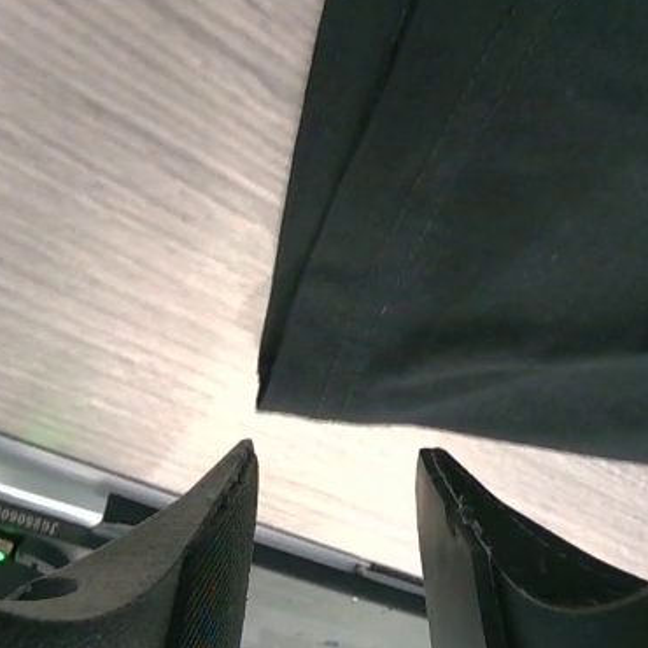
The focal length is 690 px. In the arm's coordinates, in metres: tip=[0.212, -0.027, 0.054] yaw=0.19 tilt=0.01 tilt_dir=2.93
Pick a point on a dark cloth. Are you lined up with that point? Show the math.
Dark cloth: at (603, 198)
Going straight down, the gripper lands at: (344, 318)
Gap right in the image ≈ 0.055 m
Gap up in the image ≈ 0.039 m
Image right, in the arm's axes = (cos(yaw), sin(yaw)) = (cos(0.19), sin(0.19)) = (0.982, 0.189)
Image up, in the arm's axes = (-sin(yaw), cos(yaw)) = (-0.189, 0.982)
Move = gap right × image right + gap up × image up = 0.055 × (0.982, 0.189) + 0.039 × (-0.189, 0.982) = (0.047, 0.049) m
Goal = tip + move = (0.212, -0.027) + (0.047, 0.049) = (0.259, 0.022) m
Length of the move = √(0.047² + 0.049²) = 0.068 m
Lined up (within 0.02 m)? 0.068 ≥ 0.02, so no
